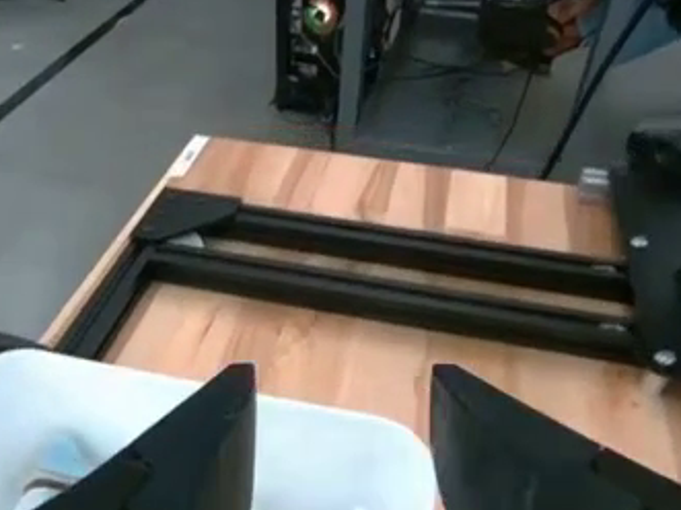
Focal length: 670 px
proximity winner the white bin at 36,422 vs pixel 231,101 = white bin at 36,422
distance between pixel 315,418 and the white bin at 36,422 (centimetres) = 13.0
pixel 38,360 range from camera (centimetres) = 27.1
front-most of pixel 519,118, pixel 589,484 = pixel 589,484
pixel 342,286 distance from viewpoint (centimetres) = 41.6
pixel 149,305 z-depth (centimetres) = 41.4
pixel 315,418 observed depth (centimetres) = 26.0
